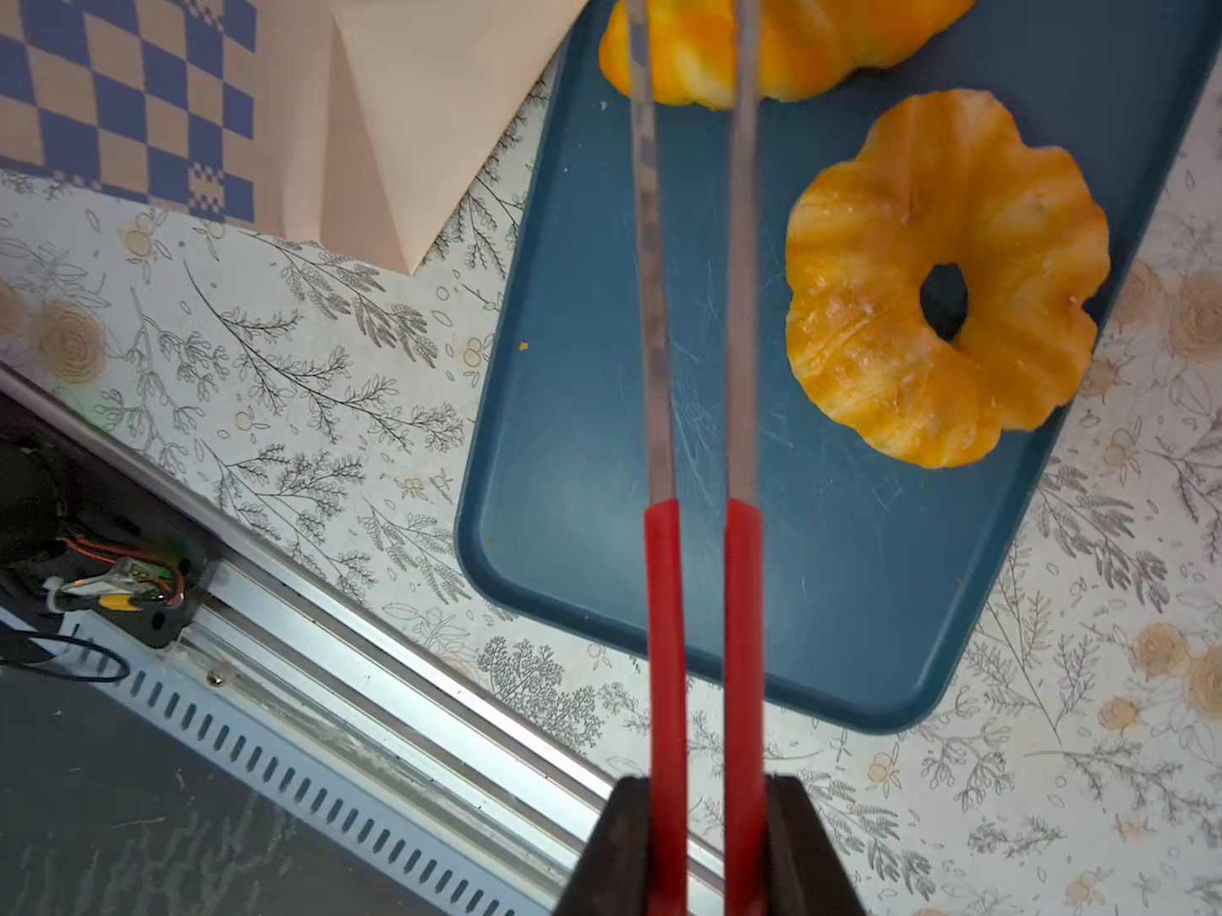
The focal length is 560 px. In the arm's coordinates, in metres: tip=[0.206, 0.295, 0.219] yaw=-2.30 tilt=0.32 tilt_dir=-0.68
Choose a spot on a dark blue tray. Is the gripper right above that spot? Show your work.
Dark blue tray: pixel (887, 536)
Where the gripper would land: (698, 820)
Error right in the picture ≈ 0.096 m
Error up in the picture ≈ 0.003 m
Picture right, in the arm's axes = (cos(yaw), sin(yaw)) = (cos(-2.30), sin(-2.30)) = (-0.666, -0.746)
Picture up, in the arm's axes = (-sin(yaw), cos(yaw)) = (0.746, -0.666)
Move = error right × picture right + error up × picture up = 0.096 × (-0.666, -0.746) + 0.003 × (0.746, -0.666) = (-0.062, -0.074) m
Target = tip + move = (0.206, 0.295) + (-0.062, -0.074) = (0.144, 0.221) m
Distance to move = √((-0.062)² + (-0.074)²) = 0.097 m
Lined up (within 0.02 m)? 0.097 ≥ 0.02, so no
